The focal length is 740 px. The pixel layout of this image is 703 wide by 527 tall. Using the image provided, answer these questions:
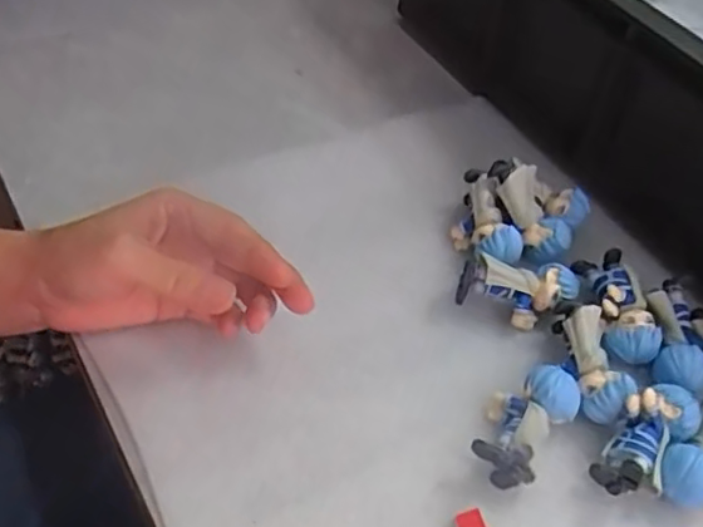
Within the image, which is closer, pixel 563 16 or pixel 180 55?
pixel 563 16

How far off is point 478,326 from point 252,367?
4.75 inches

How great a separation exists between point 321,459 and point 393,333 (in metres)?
0.081

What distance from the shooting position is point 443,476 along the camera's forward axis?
0.334 meters

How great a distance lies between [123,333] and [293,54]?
0.918 feet

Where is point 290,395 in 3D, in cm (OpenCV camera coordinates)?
(-3.0, 6.5, 36.1)

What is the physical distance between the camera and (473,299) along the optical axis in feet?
1.296

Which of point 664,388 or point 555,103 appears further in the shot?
point 555,103

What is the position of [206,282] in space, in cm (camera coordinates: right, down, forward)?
(-6.4, 0.9, 32.7)

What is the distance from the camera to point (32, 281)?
343 millimetres

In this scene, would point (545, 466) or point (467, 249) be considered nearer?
point (545, 466)

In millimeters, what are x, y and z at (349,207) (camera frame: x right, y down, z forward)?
(-1, -35, 455)

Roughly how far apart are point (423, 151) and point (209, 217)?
0.182m

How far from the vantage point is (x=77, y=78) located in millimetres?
526

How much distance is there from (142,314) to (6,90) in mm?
236

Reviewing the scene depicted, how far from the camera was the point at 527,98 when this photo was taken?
0.483 meters

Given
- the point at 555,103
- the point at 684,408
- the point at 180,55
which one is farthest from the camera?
the point at 180,55

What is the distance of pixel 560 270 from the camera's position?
386mm

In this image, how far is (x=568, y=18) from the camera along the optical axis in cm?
41.5

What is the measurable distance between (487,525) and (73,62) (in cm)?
42.8

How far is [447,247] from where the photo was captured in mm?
427

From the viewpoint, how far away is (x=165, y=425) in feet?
1.118

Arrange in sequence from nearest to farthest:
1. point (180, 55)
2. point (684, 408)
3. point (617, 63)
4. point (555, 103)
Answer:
point (684, 408) < point (617, 63) < point (555, 103) < point (180, 55)
